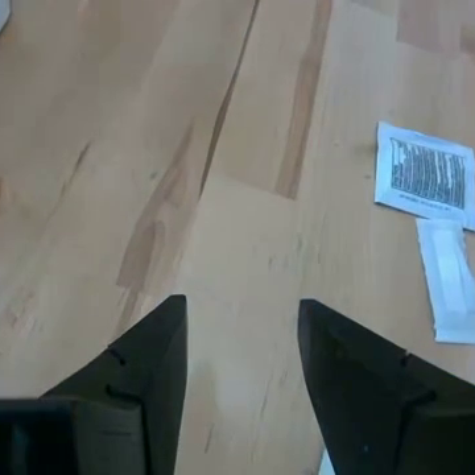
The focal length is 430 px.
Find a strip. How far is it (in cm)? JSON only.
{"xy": [449, 280], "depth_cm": 19.9}
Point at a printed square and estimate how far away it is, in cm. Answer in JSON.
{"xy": [428, 173], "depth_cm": 22.2}
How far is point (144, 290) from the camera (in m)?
0.171
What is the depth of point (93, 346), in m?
0.159
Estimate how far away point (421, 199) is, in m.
0.214
